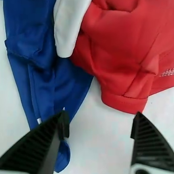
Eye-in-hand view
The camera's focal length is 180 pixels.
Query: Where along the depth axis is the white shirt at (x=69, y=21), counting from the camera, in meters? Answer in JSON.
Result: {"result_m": 0.162}
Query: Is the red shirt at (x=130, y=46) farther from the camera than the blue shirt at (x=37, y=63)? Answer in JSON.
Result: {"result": false}
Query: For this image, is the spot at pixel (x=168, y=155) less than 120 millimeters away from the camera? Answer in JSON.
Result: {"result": true}
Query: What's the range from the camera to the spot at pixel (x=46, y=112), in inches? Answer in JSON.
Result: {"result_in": 8.2}
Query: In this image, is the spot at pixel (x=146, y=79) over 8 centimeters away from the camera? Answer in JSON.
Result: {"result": true}
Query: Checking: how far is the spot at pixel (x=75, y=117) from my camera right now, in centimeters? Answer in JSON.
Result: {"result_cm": 22.3}
